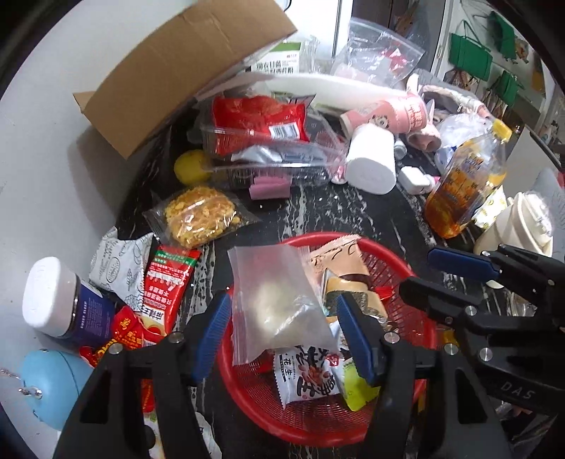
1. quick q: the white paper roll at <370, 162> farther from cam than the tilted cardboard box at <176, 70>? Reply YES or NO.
YES
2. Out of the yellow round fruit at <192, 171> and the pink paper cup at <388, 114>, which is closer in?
the yellow round fruit
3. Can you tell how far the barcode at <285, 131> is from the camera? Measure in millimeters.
278 millimeters
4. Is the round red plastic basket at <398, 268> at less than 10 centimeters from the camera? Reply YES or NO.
NO
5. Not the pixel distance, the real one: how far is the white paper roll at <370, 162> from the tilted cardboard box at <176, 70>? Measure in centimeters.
26.5 centimeters
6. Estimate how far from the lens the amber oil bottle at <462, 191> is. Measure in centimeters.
20.3 centimeters
